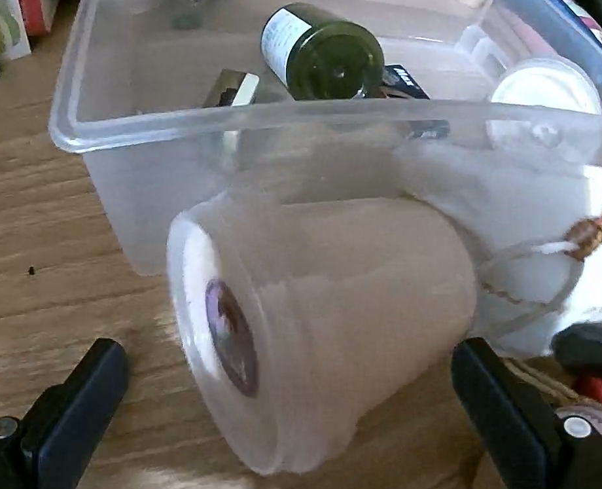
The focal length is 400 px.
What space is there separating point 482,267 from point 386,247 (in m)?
0.037

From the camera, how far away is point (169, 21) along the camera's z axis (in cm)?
19.0

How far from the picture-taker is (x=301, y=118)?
3.19 inches

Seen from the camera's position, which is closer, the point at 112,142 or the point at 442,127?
the point at 112,142

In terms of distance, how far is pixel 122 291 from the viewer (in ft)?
0.412

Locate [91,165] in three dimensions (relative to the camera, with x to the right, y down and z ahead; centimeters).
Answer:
(-4.4, -1.7, 7.6)

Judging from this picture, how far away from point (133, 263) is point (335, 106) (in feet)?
0.270

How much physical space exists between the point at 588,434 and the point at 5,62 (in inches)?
11.32

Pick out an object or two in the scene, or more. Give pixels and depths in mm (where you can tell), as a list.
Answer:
- little cream-topped block [236, 90]: 146 mm
- frosted plastic cup [311, 330]: 72 mm
- clear plastic bin [135, 95]
- dark green bottle [324, 52]: 154 mm
- small dark box [406, 82]: 199 mm
- white roll [544, 95]: 161 mm

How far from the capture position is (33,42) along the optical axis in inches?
7.07

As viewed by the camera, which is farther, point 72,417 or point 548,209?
point 548,209

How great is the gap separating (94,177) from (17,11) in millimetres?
158

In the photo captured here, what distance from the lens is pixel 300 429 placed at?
0.073 metres

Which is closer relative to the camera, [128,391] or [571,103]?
[128,391]

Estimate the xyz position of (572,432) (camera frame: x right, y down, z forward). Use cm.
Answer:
(5.5, 3.8, 6.2)

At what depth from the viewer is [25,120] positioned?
0.152m

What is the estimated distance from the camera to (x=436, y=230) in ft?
0.322

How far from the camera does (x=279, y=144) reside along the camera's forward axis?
87 mm
